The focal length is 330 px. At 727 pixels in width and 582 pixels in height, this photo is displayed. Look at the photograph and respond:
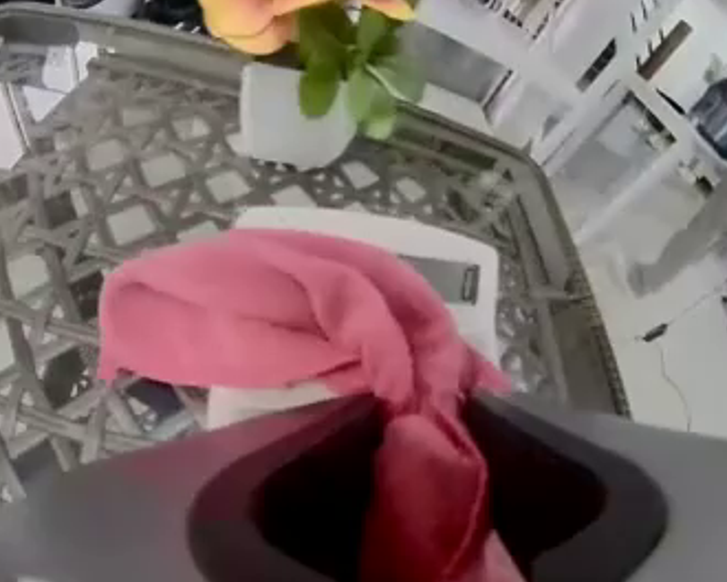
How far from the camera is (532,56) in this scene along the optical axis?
839 millimetres

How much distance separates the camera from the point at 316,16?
3.68 inches

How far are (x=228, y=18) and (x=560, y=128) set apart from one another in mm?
1161

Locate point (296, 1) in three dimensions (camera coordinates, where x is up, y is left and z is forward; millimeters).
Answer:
(95, 26, 85)

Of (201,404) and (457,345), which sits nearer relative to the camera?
(457,345)

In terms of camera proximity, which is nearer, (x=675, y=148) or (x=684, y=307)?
(x=675, y=148)

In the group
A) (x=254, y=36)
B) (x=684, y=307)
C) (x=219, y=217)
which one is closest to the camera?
(x=254, y=36)

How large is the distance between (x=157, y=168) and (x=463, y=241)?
18.6cm

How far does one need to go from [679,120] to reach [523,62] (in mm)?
782

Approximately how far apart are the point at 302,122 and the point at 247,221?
7.7 centimetres

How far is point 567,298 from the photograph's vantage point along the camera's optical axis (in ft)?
0.760

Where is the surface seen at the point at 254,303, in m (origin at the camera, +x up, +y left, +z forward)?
(-0.004, 0.035, 0.108)

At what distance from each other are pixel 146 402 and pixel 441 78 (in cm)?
173.4

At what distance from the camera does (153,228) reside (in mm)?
167

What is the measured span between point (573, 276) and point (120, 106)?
37.7 cm

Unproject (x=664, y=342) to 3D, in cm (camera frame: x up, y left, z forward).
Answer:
(-35.6, -161.6, 139.4)

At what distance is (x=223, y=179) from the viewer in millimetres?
194

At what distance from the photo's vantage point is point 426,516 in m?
0.086

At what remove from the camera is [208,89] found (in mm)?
223

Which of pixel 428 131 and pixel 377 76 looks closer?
pixel 377 76

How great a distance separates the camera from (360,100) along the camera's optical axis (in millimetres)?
123

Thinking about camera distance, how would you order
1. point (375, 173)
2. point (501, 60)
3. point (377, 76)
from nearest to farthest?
point (377, 76) < point (375, 173) < point (501, 60)

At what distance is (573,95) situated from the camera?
2.619ft
